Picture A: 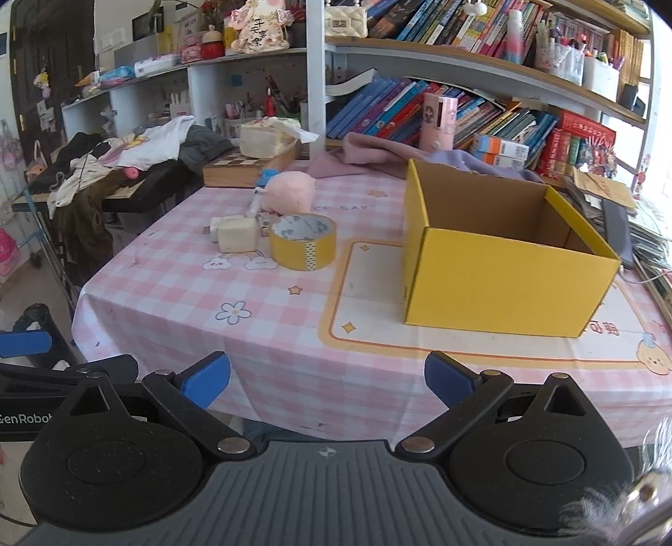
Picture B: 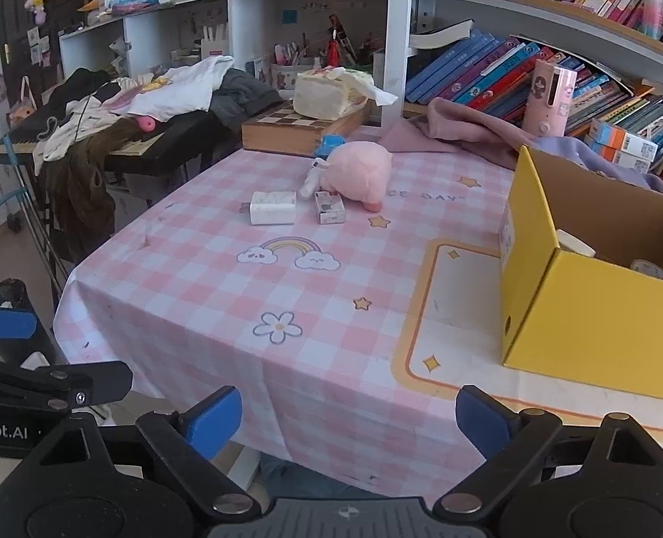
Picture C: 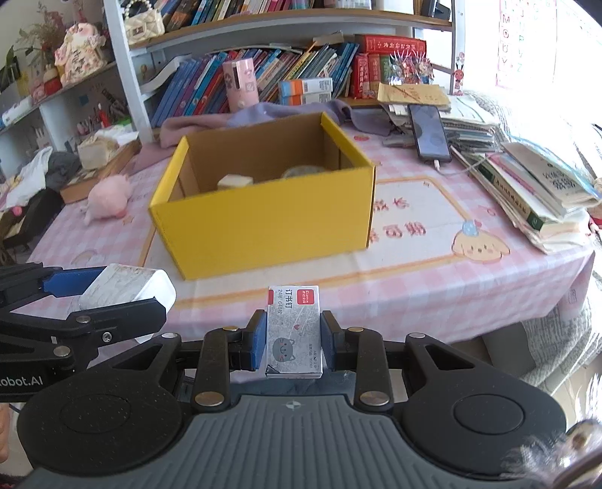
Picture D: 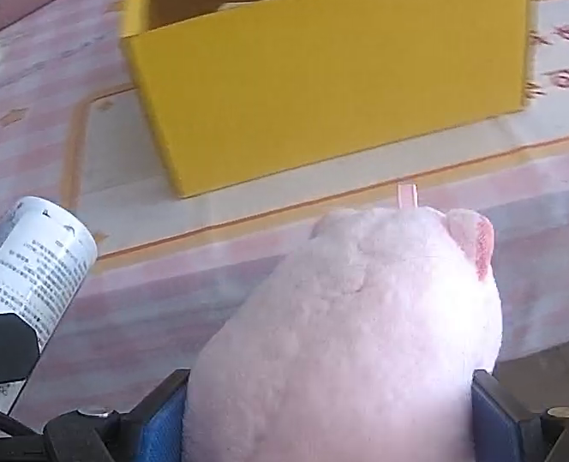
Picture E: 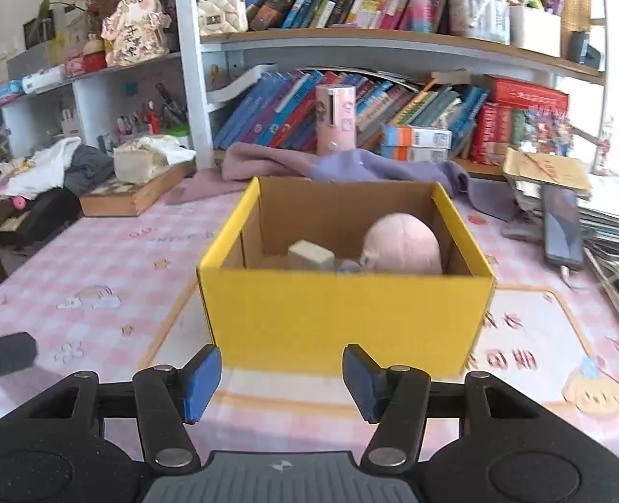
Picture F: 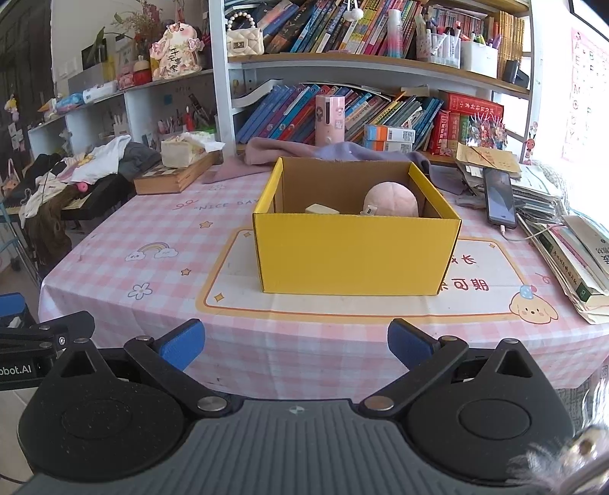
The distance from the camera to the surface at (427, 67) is 23.3 inches.
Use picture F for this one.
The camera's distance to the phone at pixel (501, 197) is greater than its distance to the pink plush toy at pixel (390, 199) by 5.6 inches.
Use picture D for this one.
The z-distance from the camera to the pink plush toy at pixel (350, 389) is 4.4 inches.
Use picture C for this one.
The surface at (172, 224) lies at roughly 11.1 inches from the camera.
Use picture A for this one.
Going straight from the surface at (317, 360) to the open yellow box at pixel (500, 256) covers 7.9 inches.
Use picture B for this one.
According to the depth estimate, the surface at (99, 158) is 25.9 inches from the camera.
